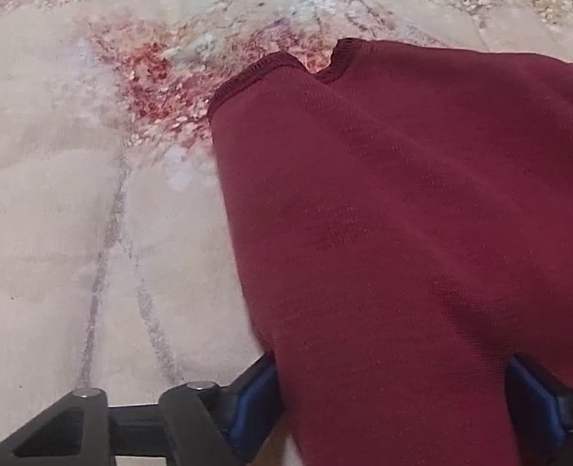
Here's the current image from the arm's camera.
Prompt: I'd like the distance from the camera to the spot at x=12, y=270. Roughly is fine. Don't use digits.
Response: eighteen centimetres

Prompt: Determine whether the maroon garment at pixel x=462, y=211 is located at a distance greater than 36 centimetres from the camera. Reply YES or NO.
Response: NO

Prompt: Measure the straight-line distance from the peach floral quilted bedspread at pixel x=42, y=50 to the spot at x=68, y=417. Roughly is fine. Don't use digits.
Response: twenty-four centimetres

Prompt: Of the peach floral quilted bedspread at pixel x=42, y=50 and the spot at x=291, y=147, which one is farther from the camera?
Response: the peach floral quilted bedspread at pixel x=42, y=50

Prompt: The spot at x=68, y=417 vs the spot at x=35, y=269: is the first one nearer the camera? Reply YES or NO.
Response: YES

